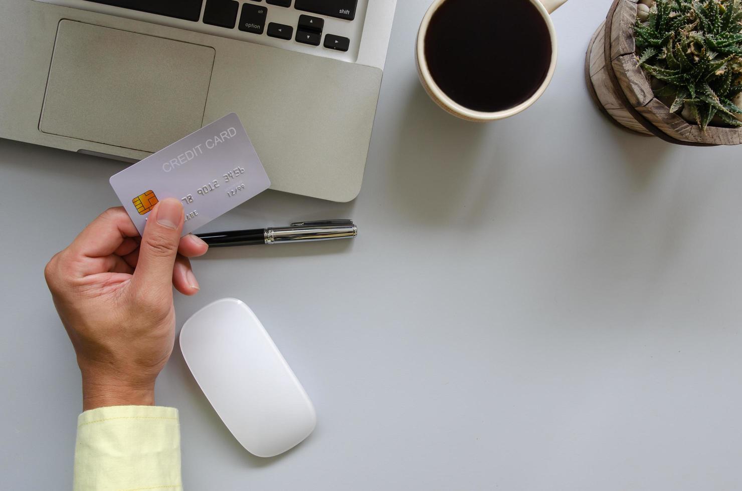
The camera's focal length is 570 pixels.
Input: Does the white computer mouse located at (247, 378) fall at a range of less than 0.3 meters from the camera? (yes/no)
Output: no
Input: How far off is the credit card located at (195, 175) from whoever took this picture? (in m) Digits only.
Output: 0.348
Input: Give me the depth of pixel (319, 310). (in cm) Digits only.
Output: 39.9
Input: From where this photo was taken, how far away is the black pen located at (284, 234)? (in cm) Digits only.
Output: 38.6
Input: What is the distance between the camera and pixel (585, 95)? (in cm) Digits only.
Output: 39.8
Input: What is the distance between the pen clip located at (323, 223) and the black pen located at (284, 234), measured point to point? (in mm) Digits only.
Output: 28
